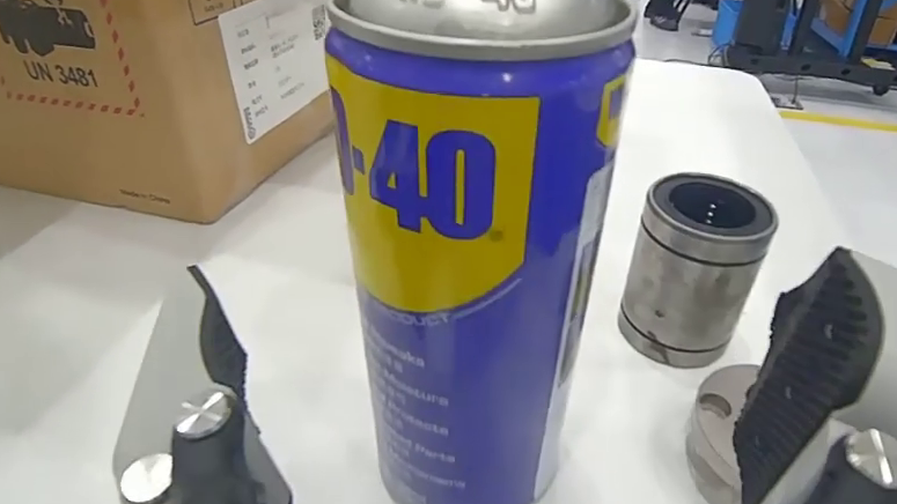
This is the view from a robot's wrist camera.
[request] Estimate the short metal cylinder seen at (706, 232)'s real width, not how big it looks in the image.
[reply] 2 in
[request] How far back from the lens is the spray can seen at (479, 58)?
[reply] 3 in
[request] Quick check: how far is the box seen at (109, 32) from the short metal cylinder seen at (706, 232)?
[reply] 11 in
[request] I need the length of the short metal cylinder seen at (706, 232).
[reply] 3 in
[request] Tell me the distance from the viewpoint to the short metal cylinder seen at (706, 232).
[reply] 8 in
